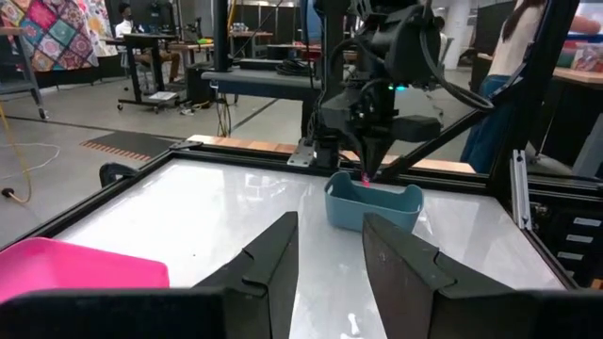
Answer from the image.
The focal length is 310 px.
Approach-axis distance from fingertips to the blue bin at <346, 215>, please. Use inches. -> 13.0 in
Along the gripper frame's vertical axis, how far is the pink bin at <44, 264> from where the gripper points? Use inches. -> down by 6.4 in
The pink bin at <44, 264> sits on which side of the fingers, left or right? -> left
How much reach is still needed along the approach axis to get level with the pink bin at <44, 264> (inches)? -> 7.5 in
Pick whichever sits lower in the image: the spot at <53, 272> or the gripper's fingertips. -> the spot at <53, 272>
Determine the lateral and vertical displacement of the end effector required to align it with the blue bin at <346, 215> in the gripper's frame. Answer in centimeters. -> right by 5.4 cm; down by 17.1 cm
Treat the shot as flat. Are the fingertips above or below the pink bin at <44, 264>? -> above
